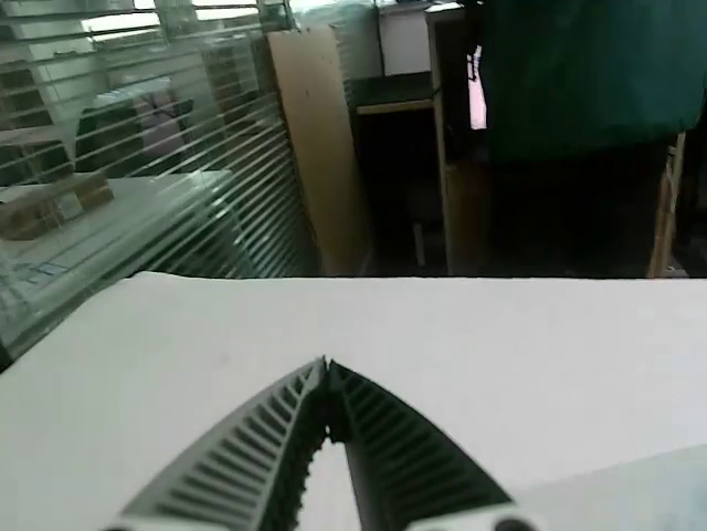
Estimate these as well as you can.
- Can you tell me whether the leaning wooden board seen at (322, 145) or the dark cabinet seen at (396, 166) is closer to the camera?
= leaning wooden board
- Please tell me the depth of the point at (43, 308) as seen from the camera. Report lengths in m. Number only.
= 0.530
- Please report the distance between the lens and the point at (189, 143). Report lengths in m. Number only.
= 0.749
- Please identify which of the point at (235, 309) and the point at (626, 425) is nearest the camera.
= point at (626, 425)
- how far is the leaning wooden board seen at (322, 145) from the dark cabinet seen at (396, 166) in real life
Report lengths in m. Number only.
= 0.518
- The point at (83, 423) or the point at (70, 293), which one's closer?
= point at (83, 423)
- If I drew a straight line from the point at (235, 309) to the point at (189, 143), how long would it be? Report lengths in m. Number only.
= 0.356
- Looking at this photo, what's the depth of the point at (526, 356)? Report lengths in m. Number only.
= 0.382
